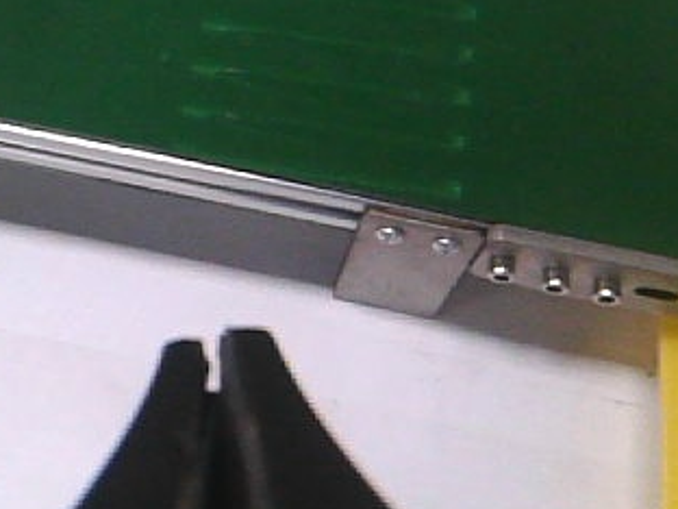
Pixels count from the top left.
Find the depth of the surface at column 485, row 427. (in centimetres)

34.8 cm.

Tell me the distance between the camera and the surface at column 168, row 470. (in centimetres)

It's about 8.6 cm away.

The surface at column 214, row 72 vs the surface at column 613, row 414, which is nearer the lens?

The surface at column 214, row 72 sits closer.

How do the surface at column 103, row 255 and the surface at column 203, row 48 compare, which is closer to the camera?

It looks like the surface at column 203, row 48 is nearer.

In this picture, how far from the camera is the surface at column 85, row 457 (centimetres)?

Around 32.7 cm.

